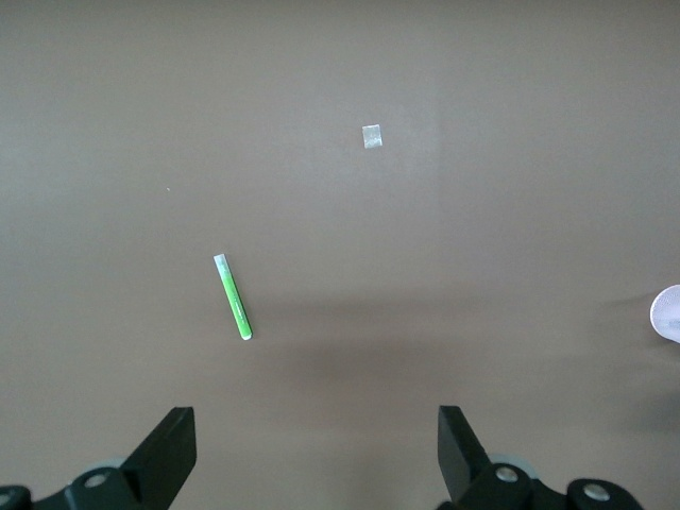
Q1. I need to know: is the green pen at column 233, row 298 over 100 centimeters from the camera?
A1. No.

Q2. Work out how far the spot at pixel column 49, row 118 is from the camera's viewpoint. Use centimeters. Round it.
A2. It's roughly 58 centimeters from the lens.

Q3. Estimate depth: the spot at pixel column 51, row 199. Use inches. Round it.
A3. It's roughly 23 inches from the lens.

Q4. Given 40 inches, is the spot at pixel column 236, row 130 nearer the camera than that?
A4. Yes.

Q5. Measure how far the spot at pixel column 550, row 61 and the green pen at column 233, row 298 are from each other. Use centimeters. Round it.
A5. They're about 54 centimeters apart.

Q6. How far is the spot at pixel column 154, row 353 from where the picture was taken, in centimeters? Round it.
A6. About 63 centimeters from the camera.

